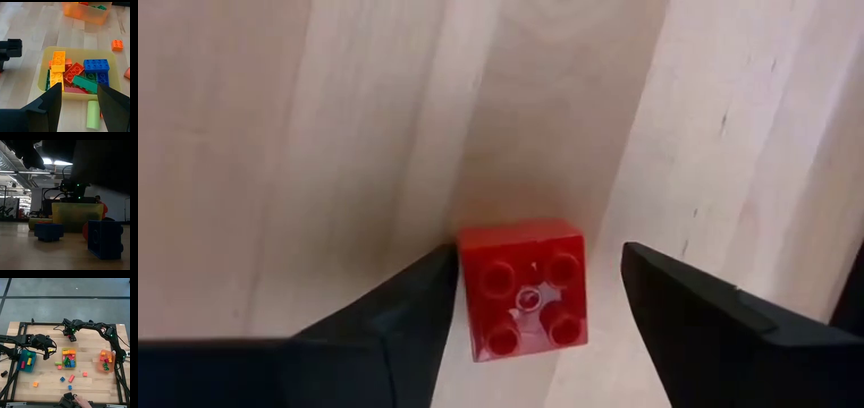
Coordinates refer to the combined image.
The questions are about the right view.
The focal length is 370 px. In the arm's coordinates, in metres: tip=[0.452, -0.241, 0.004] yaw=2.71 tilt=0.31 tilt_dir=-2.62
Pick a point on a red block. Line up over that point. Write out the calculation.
Red block: at (524, 288)
Going straight down, the gripper lands at: (535, 267)
Offset right in the image ≈ -0.007 m
Offset up in the image ≈ -0.002 m
Image right, in the arm's axes = (cos(yaw), sin(yaw)) = (cos(2.71), sin(2.71)) = (-0.908, 0.418)
Image up, in the arm's axes = (-sin(yaw), cos(yaw)) = (-0.418, -0.908)
Move = offset right × image right + offset up × image up = -0.007 × (-0.908, 0.418) + (-0.002) × (-0.418, -0.908) = (0.007, -0.001) m
New position = tip + move = (0.452, -0.241) + (0.007, -0.001) = (0.459, -0.242) m
Distance to move = √(0.007² + (-0.001)²) = 0.007 m
Lined up already (within 0.02 m)? 0.007 < 0.02, so yes
